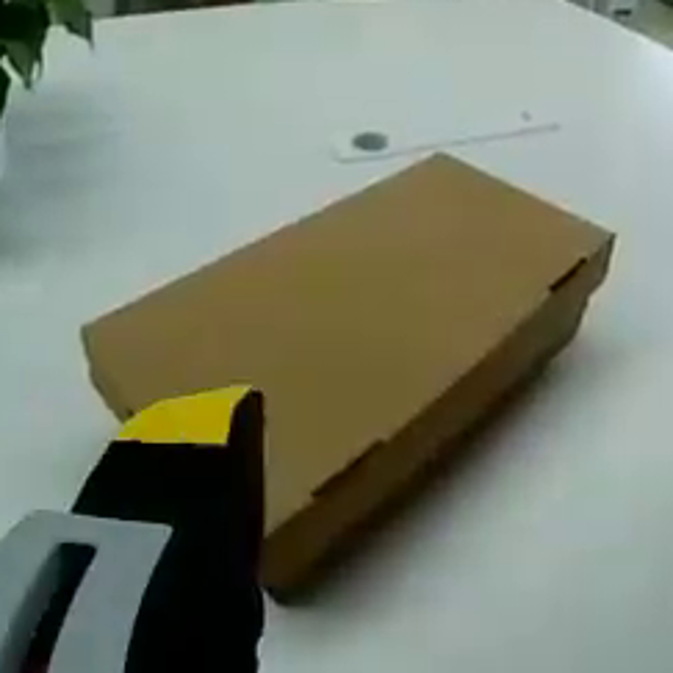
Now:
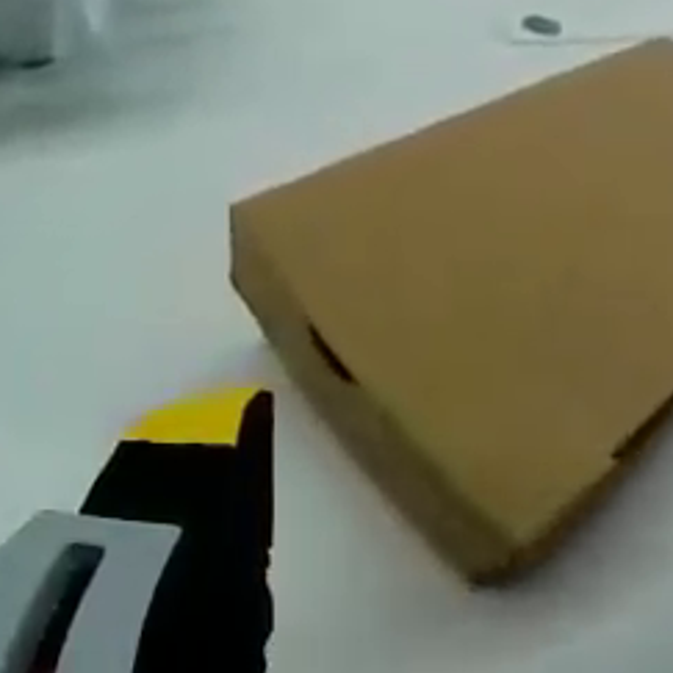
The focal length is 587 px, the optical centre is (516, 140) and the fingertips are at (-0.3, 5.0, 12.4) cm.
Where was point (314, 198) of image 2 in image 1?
[146, 315]
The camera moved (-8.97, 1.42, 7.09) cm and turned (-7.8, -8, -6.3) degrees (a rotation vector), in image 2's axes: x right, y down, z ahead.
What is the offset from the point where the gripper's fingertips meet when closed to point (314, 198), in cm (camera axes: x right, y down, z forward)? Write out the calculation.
In image 1: (146, 315)
Lens distortion: too large to triangulate
Estimated depth ≈ 21.1 cm
Right of the camera ≈ -7.6 cm
Down from the camera ≈ 2.2 cm
From the fingertips = (right, down, depth) - fingertips = (-7.6, 2.2, 21.1) - (-0.3, 5.0, 12.4) = (-7.3, -2.8, 8.7) cm
Between the fingers? no
